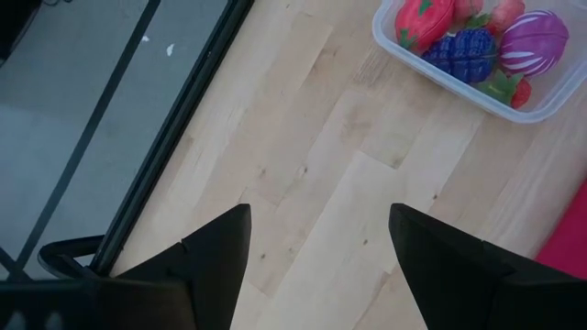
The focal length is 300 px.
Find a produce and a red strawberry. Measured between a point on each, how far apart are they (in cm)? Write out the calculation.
Produce: at (535, 39), depth ≈ 24.6 cm
Red strawberry: at (523, 94), depth ≈ 26.3 cm
Offset across the image ≈ 4.2 cm
Depth offset = 26.3 − 24.6 = 1.7 cm
Total distance = √(offset across the image² + depth offset²) = √(4.2² + 1.7²) = 4.5 cm
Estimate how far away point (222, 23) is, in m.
0.364
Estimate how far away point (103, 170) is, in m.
1.504
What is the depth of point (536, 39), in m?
0.246
